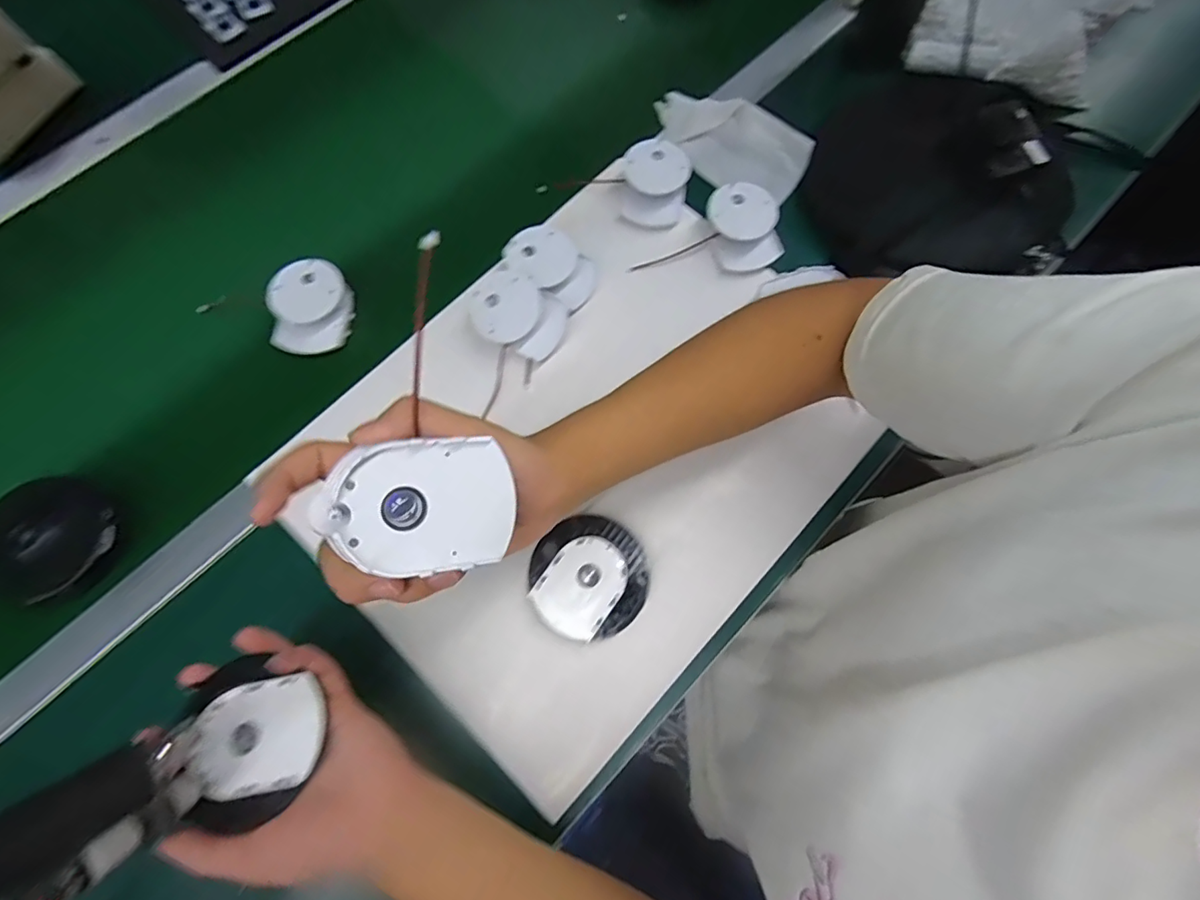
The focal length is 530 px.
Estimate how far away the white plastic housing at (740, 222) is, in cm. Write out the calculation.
Edge pixels: (743, 181), (743, 274)
Real size ≈ 8.9 cm
Apparent size = 274 - 181 = 93 px
Depth = focal length * real size / apparent size = 530 * 8.9 / 93 = 50.7 cm
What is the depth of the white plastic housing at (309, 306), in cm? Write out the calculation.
Edge pixels: (311, 257), (311, 355)
Real size ≈ 9.0 cm
Apparent size = 355 - 257 = 98 px
Depth = focal length * real size / apparent size = 530 * 9.0 / 98 = 48.7 cm
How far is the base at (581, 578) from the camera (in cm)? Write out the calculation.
Edge pixels: (588, 514), (588, 643)
Real size ≈ 10.6 cm
Apparent size = 643 - 514 = 129 px
Depth = focal length * real size / apparent size = 530 * 10.6 / 129 = 43.6 cm
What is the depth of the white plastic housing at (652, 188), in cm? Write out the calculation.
Edge pixels: (657, 137), (657, 229)
Real size ≈ 9.0 cm
Apparent size = 229 - 137 = 92 px
Depth = focal length * real size / apparent size = 530 * 9.0 / 92 = 51.8 cm
